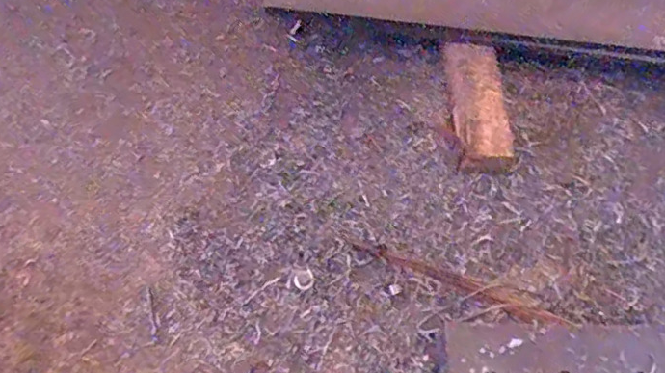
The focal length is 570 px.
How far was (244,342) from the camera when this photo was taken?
2.234ft

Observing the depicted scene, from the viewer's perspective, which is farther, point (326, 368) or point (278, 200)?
point (278, 200)

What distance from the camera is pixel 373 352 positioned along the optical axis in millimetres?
677

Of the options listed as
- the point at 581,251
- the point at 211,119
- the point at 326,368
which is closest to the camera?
the point at 326,368

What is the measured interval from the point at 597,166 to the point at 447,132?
0.21 metres

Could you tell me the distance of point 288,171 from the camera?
30.60 inches

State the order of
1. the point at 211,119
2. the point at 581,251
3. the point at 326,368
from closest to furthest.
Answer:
the point at 326,368
the point at 581,251
the point at 211,119

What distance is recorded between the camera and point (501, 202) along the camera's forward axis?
2.578 ft

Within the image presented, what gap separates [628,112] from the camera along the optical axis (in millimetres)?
872

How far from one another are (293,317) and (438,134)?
13.45 inches

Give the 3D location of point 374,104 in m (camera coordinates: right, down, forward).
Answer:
(0.064, -0.125, 0.864)

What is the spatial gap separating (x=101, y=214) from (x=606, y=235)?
677mm

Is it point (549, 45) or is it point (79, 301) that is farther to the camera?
point (549, 45)

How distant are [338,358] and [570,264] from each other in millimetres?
319

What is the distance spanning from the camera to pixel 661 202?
2.598ft

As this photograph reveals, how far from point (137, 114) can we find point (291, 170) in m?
0.25

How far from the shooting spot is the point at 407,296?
70.5cm

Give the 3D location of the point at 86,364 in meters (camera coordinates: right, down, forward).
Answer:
(-0.292, 0.211, 0.665)

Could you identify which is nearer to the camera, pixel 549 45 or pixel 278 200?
pixel 278 200

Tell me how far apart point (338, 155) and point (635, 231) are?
411mm

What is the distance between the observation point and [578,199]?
0.79m

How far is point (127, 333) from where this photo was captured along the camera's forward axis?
2.248 ft

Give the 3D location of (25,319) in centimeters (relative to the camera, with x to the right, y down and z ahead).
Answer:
(-37.7, 16.3, 68.6)
